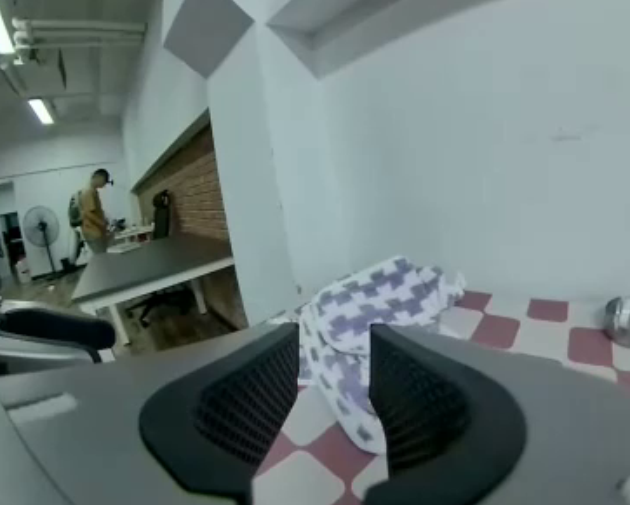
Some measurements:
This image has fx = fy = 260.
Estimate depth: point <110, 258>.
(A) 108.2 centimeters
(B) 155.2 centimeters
B
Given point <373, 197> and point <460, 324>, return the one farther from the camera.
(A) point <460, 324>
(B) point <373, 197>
B
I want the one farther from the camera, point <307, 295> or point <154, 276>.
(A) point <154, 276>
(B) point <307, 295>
A
